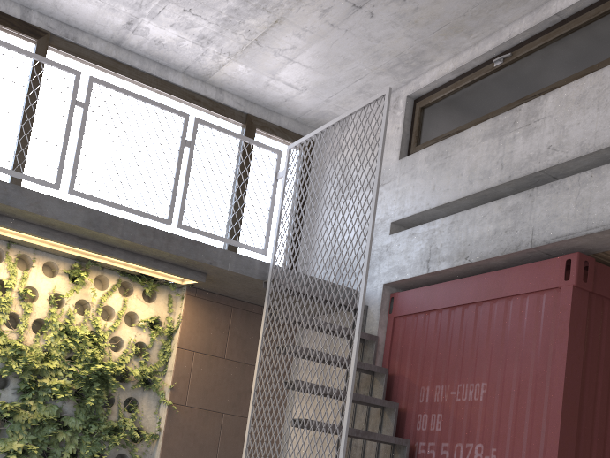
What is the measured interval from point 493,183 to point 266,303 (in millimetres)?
1970

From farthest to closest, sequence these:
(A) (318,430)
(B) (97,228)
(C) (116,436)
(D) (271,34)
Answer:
1. (D) (271,34)
2. (C) (116,436)
3. (B) (97,228)
4. (A) (318,430)

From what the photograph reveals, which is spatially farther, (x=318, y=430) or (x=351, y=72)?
(x=351, y=72)

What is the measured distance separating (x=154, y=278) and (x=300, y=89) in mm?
2310

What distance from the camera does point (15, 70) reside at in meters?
6.82

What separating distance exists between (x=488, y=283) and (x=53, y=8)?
4.31m

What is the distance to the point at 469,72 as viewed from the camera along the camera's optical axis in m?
6.81

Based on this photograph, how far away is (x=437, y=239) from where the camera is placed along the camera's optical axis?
6346mm

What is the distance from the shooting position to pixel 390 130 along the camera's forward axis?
7.39 m

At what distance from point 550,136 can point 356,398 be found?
2311 mm

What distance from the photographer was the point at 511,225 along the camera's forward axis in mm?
5698

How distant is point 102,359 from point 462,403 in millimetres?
3092

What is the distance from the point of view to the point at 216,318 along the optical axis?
23.4ft

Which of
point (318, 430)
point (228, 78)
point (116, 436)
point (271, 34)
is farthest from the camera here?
point (228, 78)

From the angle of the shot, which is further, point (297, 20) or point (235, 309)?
point (235, 309)

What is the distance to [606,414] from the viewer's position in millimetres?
5191

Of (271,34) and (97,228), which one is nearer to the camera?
(97,228)

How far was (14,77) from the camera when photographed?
680cm

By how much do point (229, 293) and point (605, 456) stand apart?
11.5ft

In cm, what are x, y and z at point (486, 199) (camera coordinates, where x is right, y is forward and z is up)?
(140, 622, 21)

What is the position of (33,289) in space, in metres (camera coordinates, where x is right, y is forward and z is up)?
(-2.32, 6.51, -0.50)

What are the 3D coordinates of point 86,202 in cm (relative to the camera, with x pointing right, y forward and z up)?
(-193, 690, 23)

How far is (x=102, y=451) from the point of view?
21.0 feet
